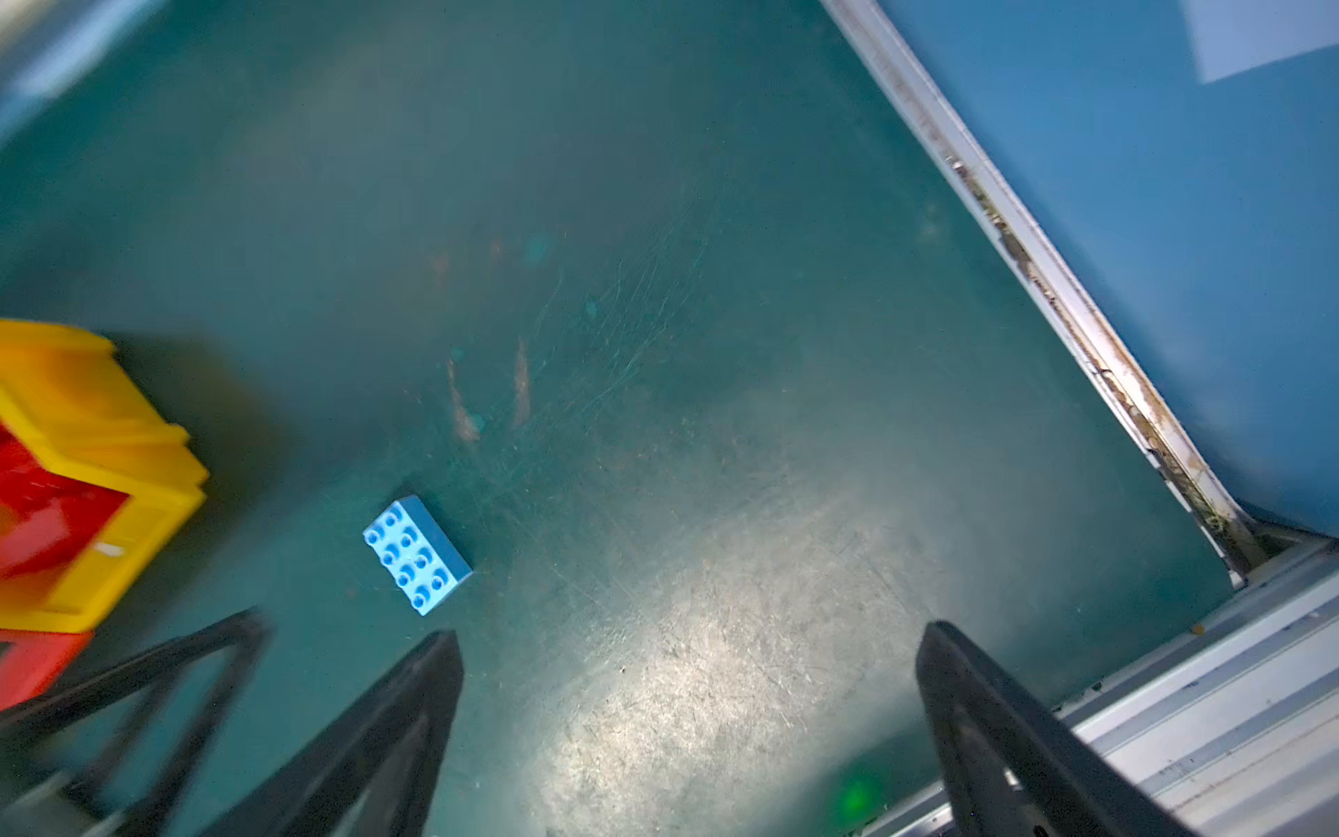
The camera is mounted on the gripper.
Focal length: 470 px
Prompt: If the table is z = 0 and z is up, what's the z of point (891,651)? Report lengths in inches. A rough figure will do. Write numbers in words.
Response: Zero inches

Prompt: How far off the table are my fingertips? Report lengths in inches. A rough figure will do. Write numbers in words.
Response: Eight inches

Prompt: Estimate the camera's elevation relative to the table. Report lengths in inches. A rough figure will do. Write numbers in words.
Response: Twelve inches

